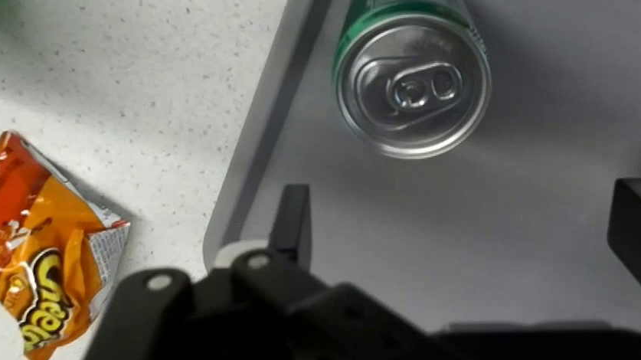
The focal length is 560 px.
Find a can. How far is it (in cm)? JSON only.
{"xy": [410, 60], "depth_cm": 18.8}
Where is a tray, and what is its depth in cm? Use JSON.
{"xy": [631, 29], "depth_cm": 28.3}
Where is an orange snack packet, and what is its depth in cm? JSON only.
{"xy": [29, 256], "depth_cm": 30.7}
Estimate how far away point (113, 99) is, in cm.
31.7
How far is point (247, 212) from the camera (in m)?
0.346
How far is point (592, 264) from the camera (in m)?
0.357
